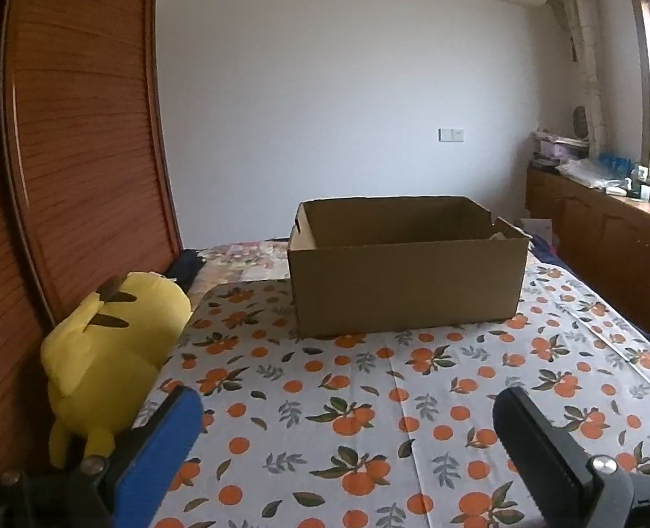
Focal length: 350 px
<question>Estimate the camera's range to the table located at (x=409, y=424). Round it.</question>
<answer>30 cm</answer>
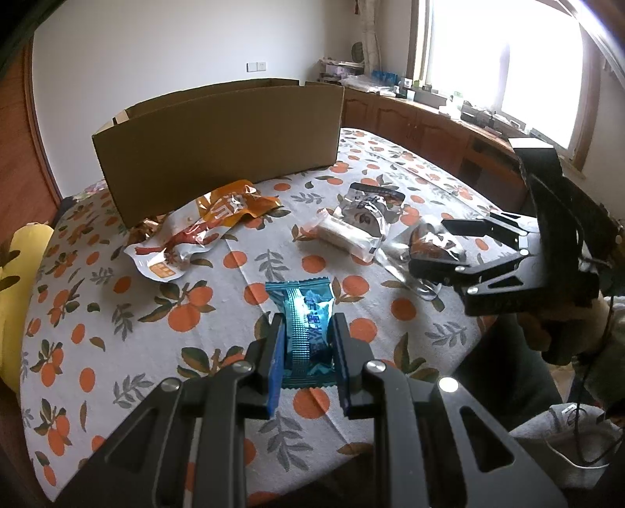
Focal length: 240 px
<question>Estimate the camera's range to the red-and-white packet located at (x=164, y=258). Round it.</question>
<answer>18 cm</answer>
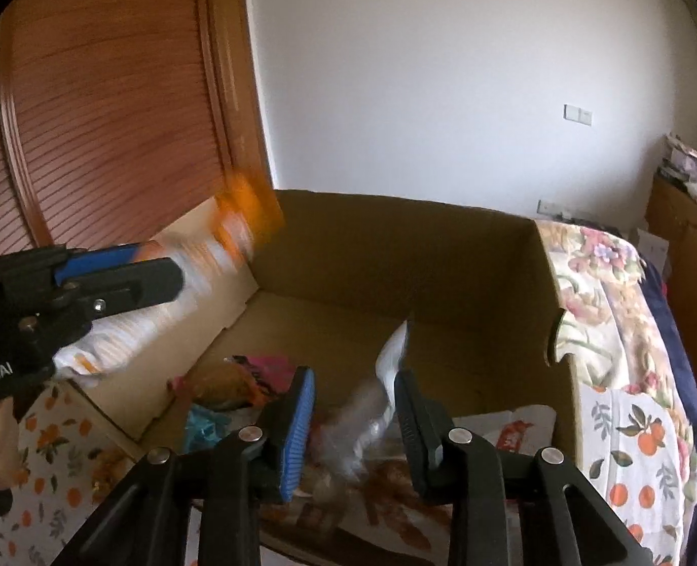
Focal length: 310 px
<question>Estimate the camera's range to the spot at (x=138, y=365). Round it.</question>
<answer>22 cm</answer>
